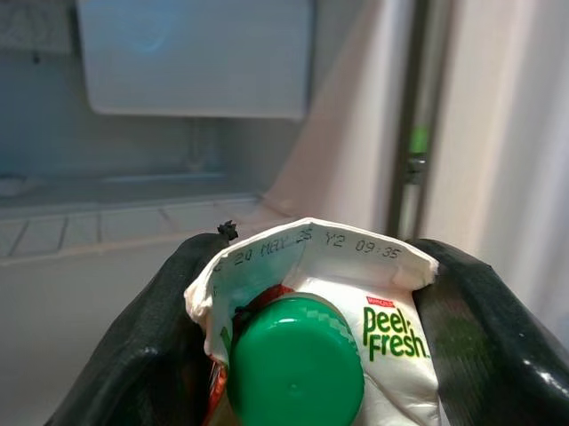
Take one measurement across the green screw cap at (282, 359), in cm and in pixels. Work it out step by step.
Real size ≈ 2.4 cm
Endpoints: (230, 359), (360, 359)
Size in the image = 360 − 230 = 130 px
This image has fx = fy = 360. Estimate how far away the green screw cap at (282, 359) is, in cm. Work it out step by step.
Distance = focal length × real size / size in the image = 360 × 2.4 / 130 = 6.6 cm
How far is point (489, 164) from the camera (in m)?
0.20
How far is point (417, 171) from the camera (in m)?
0.26
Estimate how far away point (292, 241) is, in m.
0.08
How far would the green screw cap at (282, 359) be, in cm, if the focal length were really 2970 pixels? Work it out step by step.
Distance = focal length × real size / size in the image = 2970 × 2.4 / 130 = 54.8 cm
